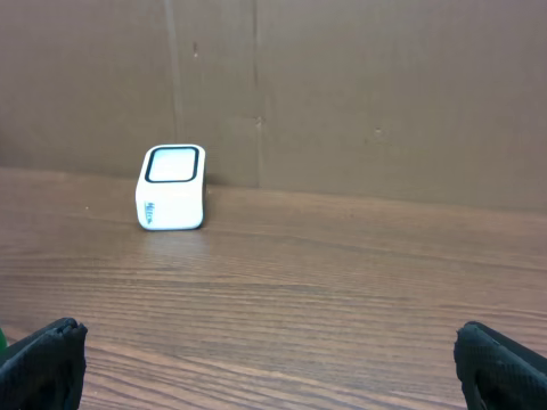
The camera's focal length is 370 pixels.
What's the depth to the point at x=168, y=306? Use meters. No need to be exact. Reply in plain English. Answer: From the viewpoint of this photo, the point at x=168, y=306 is 0.38 meters away.
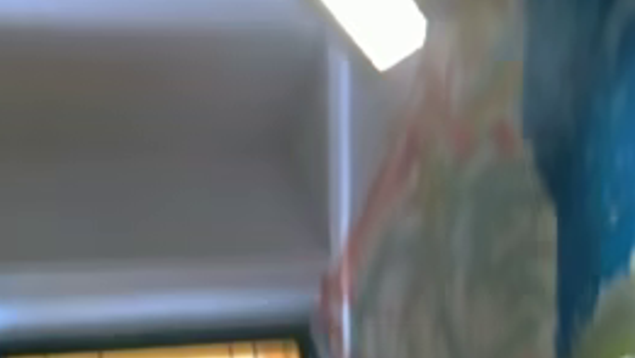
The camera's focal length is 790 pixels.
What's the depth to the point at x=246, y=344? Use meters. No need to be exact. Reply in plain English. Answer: From the viewpoint of this photo, the point at x=246, y=344 is 2.97 meters away.
